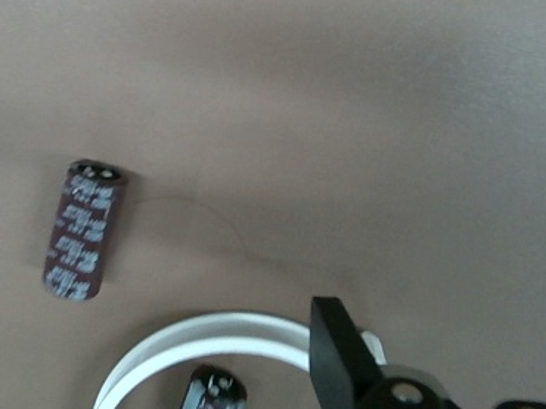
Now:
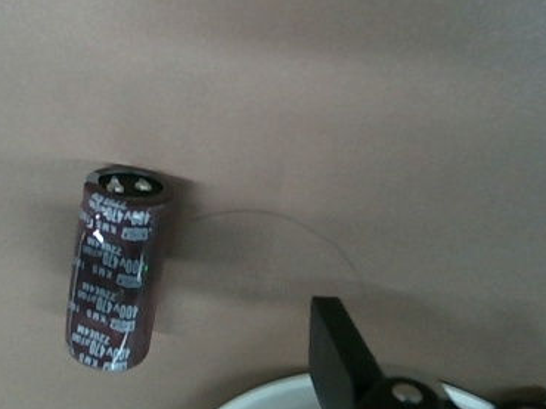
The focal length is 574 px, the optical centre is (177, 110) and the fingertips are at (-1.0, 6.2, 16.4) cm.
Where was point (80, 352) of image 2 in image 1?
[54, 285]
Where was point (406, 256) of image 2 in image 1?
[277, 234]
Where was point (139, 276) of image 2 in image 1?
[101, 233]
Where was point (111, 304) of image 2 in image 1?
[80, 251]
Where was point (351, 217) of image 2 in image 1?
[244, 206]
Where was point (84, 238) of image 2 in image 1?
[65, 205]
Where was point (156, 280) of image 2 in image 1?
[111, 238]
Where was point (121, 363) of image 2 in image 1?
[83, 294]
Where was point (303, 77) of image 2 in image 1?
[232, 104]
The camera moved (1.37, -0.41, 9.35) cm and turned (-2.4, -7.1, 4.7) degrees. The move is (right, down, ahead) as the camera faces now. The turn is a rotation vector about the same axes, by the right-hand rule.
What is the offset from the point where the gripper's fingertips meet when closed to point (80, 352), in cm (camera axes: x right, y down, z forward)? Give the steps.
In image 1: (54, 285)
Lens distortion: small
Without the rotation = (54, 285) rotated by (2.4, 7.1, -4.7) degrees = (141, 263)
Parallax in y = 263 - 352 = -89 px
Pixels from centre = 263 - 110 = 153 px
Depth = (focal length × move down - pixels from centre × move ahead) / parallax = (574 × (-0.41) - 153 × 9.35) / (-89) = (-235.34 - 1430.55) / (-89) = -1665.89 / (-89) = 18.7 cm
Right of the camera = (x - centre x) × depth / focal length = (80 - 177) × 18.7 / 574 = -3.2 cm
Down from the camera = (y - centre y) × depth / focal length = (352 - 110) × 18.7 / 574 = 7.9 cm
From the fingertips = (right, down, depth) - fingertips = (-3.2, 7.9, 18.7) - (-1.0, 6.2, 16.4) = (-2.2, 1.7, 2.3) cm
Between the fingers? no
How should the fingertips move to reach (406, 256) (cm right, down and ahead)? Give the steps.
In image 1: (277, 234)
Lens distortion: small
Without the rotation = (277, 234) rotated by (2.4, 7.1, -4.7) degrees = (360, 201)
Parallax in y = 201 - 256 = -55 px
Pixels from centre = 201 - 110 = 91 px
Depth = (focal length × move down - pixels from centre × move ahead) / parallax = (574 × (-0.41) - 91 × 9.35) / (-55) = (-235.34 - 850.85) / (-55) = -1086.19 / (-55) = 19.7 cm
Right of the camera = (x - centre x) × depth / focal length = (406 - 177) × 19.7 / 574 = 7.9 cm
Down from the camera = (y - centre y) × depth / focal length = (256 - 110) × 19.7 / 574 = 5.0 cm
From the fingertips = (right, down, depth) - fingertips = (7.9, 5.0, 19.7) - (-1.0, 6.2, 16.4) = (8.9, -1.2, 3.3) cm
Between the fingers? no
